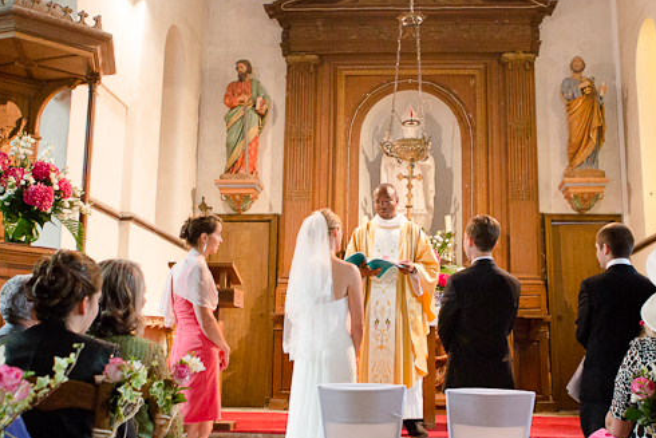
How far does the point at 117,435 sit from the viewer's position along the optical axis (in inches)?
115

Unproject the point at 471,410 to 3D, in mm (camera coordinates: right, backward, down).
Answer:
(643, -3813, 853)

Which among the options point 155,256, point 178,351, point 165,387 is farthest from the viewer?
point 155,256

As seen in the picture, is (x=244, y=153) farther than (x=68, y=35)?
Yes

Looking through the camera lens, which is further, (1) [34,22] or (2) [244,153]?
(2) [244,153]

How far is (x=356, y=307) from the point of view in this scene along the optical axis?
5.21 meters

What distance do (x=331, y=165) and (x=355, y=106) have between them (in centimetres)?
80

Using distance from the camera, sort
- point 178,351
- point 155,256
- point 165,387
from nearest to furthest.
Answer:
point 165,387 < point 178,351 < point 155,256

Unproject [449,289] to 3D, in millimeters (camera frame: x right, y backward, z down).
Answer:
(737, -5176, 430)

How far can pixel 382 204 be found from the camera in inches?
248

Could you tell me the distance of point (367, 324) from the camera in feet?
21.0

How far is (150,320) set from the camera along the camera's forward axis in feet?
25.2

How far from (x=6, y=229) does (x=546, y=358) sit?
592cm

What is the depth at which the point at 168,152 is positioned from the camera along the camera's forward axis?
9.52m

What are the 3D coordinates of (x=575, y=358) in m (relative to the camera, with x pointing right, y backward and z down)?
(2.69, -9.27, 1.52)

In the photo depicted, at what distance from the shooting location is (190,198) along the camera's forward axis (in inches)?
390

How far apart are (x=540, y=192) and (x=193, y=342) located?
19.3 feet

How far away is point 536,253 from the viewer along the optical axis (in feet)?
31.2

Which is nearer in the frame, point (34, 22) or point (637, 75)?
point (34, 22)

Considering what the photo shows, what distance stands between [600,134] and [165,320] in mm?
6344

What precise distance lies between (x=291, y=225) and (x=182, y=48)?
7.66 ft

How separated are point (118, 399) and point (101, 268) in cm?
89

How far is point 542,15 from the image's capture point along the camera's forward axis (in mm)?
9993
